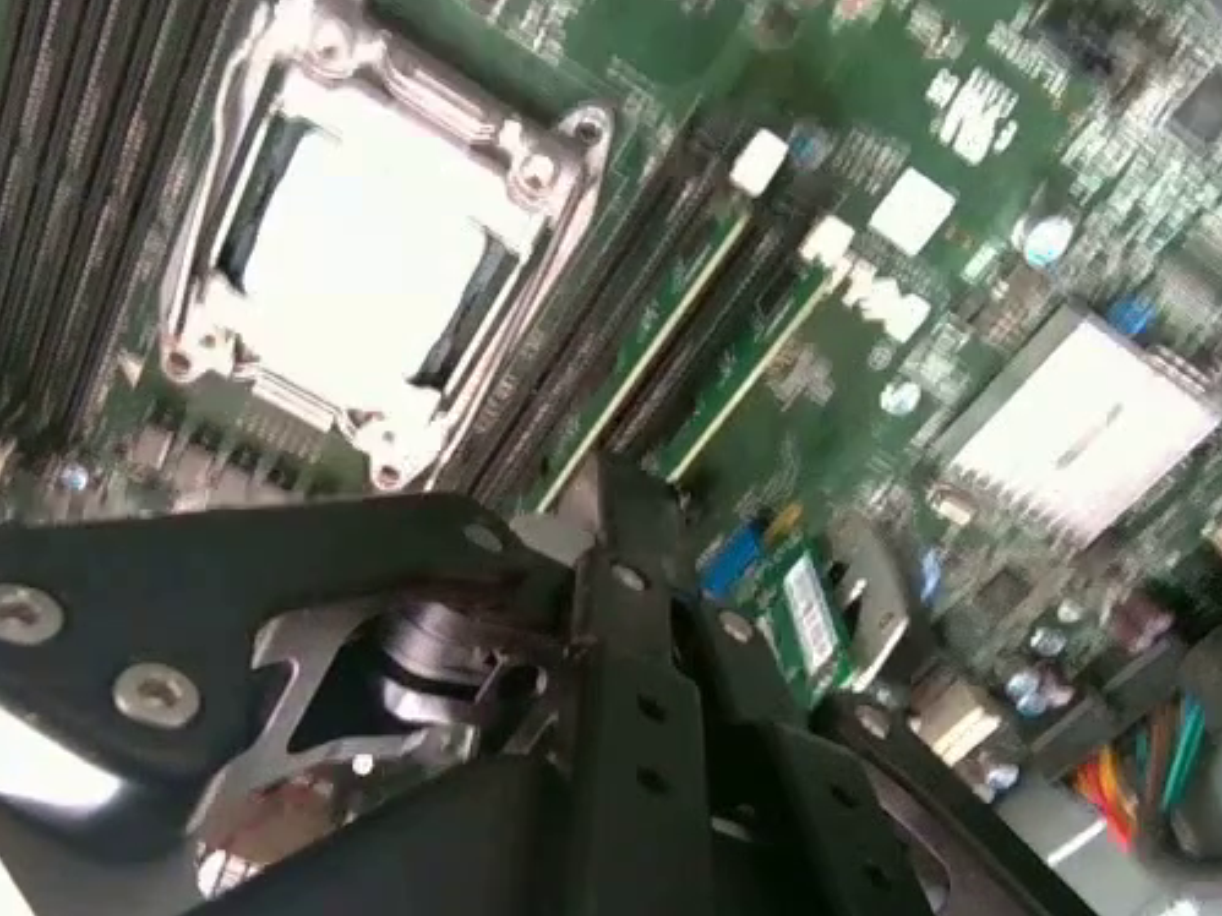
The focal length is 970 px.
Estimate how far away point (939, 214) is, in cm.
20.3
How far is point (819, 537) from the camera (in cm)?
22.5
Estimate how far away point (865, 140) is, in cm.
19.7
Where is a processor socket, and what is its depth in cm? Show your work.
Location: (388, 224)
Edges: (291, 415), (445, 65)
Size in the image = √((445 − 291)² + (415 − 65)²) = 382 px
True size ≈ 8.6 cm
Distance = focal length × true size ÷ size in the image = 970 × 8.6 ÷ 382 = 21.8 cm
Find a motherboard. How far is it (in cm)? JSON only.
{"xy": [946, 275], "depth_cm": 21.1}
